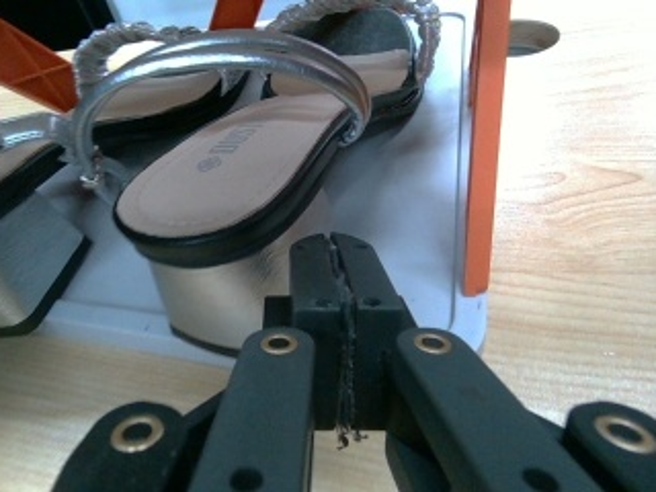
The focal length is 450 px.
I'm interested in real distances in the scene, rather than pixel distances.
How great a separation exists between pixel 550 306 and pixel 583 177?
0.219ft

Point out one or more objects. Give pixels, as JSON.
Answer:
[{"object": "silver sandals", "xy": [216, 162]}]

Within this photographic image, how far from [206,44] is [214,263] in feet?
0.201

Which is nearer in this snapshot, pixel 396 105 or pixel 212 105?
pixel 396 105

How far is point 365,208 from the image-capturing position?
0.589 feet

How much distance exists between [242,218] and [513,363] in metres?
0.094

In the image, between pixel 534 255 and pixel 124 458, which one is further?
pixel 534 255

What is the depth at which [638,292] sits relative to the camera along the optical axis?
0.487ft

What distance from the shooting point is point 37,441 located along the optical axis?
13.9cm

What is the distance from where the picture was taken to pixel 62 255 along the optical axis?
16.9 centimetres

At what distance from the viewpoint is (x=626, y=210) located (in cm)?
17.2

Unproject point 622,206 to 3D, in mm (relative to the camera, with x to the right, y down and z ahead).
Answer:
(108, -15, 174)

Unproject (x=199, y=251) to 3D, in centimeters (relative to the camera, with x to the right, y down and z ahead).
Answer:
(-3.2, 0.1, 10.8)

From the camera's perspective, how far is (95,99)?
119 mm

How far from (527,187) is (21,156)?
0.632ft

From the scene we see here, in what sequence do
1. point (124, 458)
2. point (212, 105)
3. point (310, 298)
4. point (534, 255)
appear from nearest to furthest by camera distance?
1. point (124, 458)
2. point (310, 298)
3. point (534, 255)
4. point (212, 105)

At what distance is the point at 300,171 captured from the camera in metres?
0.116

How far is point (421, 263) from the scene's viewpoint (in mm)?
157
